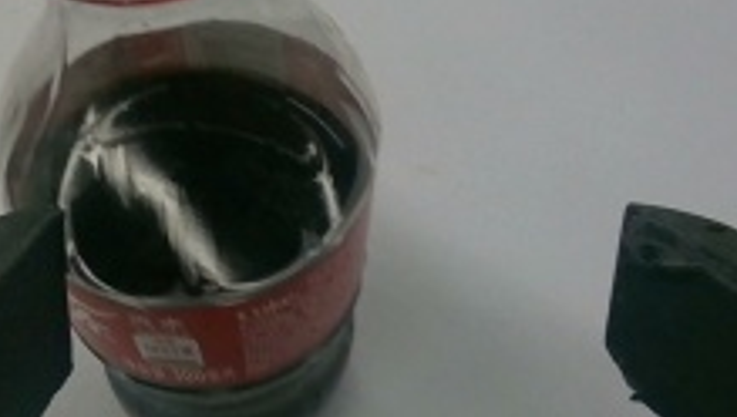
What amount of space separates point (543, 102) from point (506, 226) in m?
0.056

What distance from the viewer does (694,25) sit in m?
0.295

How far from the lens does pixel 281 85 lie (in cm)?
12.8

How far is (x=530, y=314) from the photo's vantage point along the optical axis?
0.220 m

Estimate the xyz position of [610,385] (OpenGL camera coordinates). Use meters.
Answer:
(0.065, -0.048, -0.210)

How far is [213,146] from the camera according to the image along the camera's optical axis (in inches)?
4.83

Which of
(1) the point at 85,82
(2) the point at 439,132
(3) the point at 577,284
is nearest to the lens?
(1) the point at 85,82

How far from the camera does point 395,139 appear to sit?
251 millimetres

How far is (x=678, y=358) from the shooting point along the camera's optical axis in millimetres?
87

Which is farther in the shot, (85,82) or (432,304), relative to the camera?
(432,304)

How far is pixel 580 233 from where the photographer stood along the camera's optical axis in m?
0.237

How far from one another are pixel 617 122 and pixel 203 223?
0.184 m

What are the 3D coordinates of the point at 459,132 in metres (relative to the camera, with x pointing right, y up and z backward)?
(0.030, 0.026, -0.255)

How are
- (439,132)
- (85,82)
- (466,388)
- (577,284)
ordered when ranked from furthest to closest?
(439,132)
(577,284)
(466,388)
(85,82)

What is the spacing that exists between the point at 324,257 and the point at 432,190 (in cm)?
11.5

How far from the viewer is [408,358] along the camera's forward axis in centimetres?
20.9

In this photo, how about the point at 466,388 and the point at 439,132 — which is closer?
the point at 466,388

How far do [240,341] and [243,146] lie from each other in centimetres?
3.6

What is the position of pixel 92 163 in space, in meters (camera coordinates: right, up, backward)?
(-0.047, 0.008, -0.121)

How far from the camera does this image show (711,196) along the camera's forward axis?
0.250m

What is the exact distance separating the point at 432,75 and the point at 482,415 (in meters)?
0.124

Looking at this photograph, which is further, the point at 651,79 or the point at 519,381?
the point at 651,79
